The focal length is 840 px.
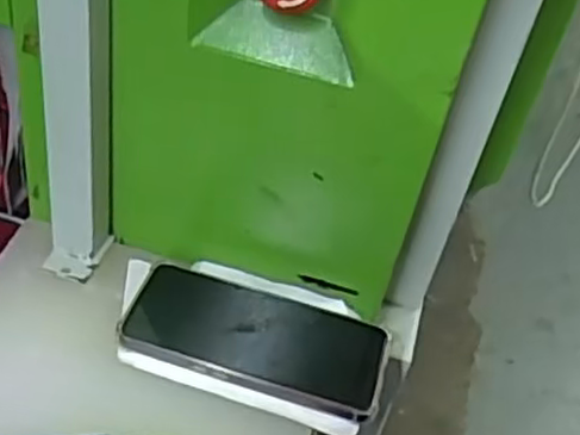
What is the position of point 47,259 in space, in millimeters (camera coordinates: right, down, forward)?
(-166, 28, 560)

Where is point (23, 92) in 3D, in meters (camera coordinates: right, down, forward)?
(-0.170, -0.080, 0.525)

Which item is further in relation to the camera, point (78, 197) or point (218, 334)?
point (218, 334)

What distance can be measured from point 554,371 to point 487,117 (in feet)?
3.78

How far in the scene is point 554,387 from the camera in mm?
1517

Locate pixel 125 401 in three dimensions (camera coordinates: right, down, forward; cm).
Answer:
(-9.8, 10.9, 48.7)

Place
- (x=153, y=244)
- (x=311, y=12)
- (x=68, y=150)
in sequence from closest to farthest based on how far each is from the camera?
1. (x=311, y=12)
2. (x=68, y=150)
3. (x=153, y=244)

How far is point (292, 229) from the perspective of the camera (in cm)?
56.1

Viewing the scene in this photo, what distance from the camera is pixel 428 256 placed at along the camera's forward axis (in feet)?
1.90

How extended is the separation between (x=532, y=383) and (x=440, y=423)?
0.719 ft

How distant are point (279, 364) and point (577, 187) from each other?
134.1cm

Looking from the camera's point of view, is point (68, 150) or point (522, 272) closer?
point (68, 150)

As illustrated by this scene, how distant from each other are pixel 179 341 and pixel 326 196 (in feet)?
0.56

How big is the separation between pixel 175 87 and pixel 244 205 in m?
0.09

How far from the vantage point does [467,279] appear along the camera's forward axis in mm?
1706

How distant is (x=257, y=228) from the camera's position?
56.4 centimetres

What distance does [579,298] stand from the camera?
1659mm

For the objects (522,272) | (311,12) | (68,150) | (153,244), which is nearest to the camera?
(311,12)

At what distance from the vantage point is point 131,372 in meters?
0.51

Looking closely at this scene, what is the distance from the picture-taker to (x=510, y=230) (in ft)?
5.62

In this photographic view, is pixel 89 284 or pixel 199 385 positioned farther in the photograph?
pixel 89 284

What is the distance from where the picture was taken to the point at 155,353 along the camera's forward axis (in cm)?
50.3

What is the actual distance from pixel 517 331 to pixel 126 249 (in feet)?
3.77
